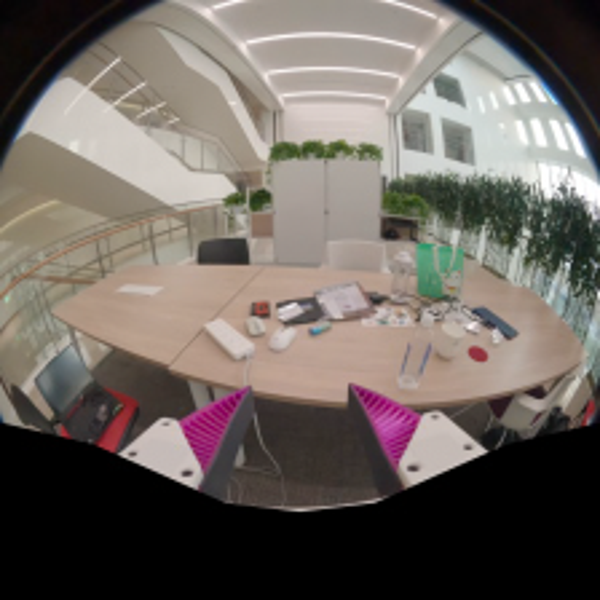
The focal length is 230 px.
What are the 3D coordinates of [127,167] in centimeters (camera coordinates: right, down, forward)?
(-257.1, -193.7, 224.9)

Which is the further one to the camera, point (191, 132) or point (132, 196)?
point (191, 132)

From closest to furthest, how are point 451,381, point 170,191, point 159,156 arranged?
point 451,381 → point 159,156 → point 170,191

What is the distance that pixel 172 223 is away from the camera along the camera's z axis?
12.316 ft

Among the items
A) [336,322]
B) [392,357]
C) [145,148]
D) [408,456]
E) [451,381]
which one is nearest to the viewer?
[408,456]

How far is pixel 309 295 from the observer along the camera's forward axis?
1.096m

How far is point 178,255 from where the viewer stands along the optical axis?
13.382 feet

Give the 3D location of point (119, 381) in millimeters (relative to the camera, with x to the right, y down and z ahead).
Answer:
(-1910, 870, 1753)

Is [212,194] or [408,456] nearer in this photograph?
[408,456]

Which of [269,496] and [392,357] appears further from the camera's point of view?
[269,496]

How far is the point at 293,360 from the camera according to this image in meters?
0.679

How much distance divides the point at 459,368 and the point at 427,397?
0.194 metres

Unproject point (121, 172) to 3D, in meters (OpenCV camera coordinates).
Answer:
(-2.587, -1.814, 2.180)

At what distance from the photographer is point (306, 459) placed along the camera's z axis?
1.295 m

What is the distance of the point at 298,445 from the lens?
1.401 metres

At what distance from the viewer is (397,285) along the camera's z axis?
107.7cm

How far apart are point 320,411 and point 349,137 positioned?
25.604ft

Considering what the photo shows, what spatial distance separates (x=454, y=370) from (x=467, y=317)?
0.411 meters

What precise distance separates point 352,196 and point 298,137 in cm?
553.6

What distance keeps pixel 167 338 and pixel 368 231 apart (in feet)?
9.980

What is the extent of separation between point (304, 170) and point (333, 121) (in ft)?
17.416

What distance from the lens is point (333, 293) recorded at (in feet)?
3.448

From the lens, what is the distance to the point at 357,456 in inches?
50.85
